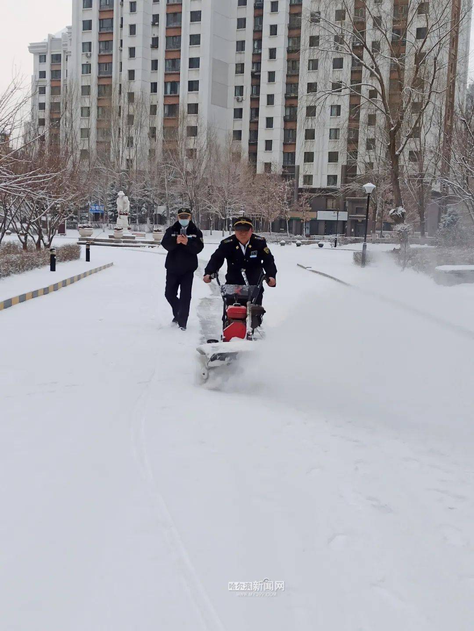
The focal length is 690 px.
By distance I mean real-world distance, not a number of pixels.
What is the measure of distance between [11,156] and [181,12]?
68.3 m

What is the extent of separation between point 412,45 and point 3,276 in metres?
15.6

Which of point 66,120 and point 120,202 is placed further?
point 66,120

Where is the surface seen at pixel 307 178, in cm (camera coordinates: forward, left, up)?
(7275, -743, 1456)

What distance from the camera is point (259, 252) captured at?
7137 mm

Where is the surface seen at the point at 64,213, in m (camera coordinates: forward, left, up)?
(28.00, 7.04, 4.17)

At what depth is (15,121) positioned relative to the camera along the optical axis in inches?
568

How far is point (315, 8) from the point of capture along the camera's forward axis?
64.4 m

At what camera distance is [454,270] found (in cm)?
1833

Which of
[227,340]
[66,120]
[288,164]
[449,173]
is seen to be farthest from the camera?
[288,164]

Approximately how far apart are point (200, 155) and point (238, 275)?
57.3m

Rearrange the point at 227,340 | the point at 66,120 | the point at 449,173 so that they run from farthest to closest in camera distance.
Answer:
the point at 66,120
the point at 449,173
the point at 227,340

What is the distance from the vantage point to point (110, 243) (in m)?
45.8

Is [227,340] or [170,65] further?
[170,65]

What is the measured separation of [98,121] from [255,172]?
17.4 meters

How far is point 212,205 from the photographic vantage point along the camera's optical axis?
212ft

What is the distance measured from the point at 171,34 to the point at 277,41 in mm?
12458

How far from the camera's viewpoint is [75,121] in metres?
72.6

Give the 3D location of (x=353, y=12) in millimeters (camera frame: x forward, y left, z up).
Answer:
(23938, -4086, 10586)

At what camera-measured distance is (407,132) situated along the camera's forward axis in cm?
3238

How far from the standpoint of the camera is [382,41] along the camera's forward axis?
2850 cm

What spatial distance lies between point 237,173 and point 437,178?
3992 cm

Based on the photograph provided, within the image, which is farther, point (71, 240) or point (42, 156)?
point (71, 240)
